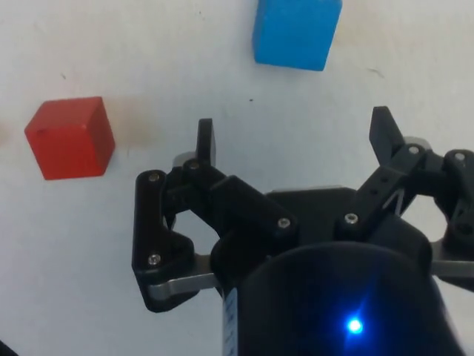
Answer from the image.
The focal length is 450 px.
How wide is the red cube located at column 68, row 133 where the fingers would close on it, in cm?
Looks like 6.8 cm.
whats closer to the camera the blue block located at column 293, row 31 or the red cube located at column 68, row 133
The blue block, by the look of it.
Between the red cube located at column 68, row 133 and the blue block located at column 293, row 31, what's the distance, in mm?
Somewhere around 186 mm.
